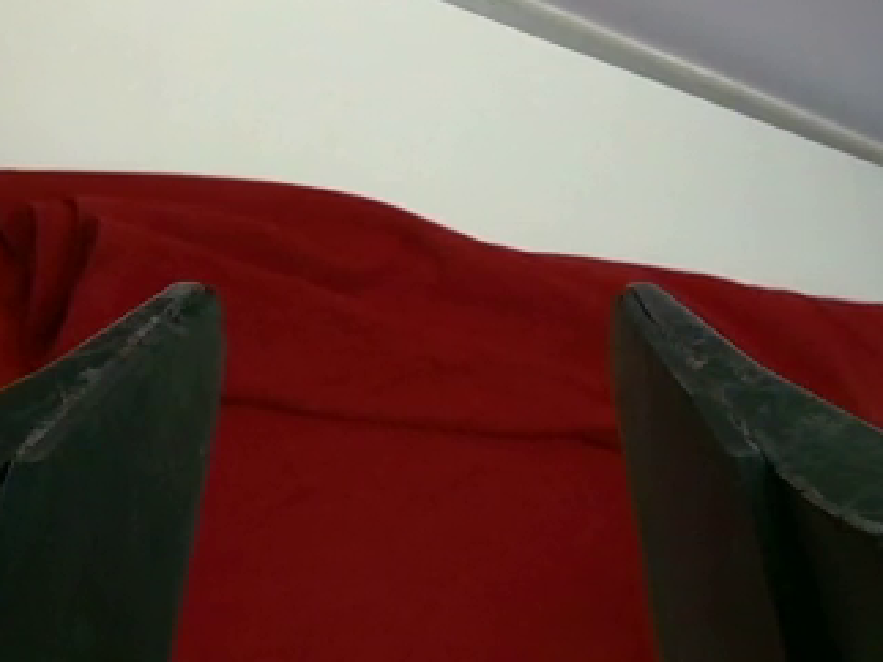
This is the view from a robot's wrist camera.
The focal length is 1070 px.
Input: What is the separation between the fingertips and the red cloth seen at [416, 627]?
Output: The fingertips are 33.8cm from the red cloth seen at [416, 627].
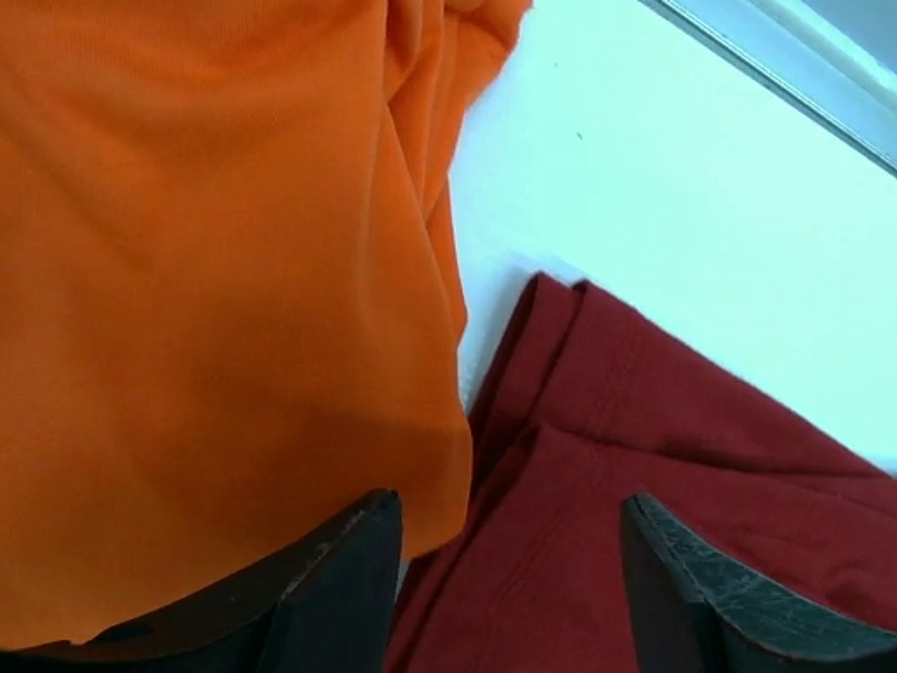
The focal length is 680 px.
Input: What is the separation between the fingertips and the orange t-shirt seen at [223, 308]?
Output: The fingertips are 6.9cm from the orange t-shirt seen at [223, 308].
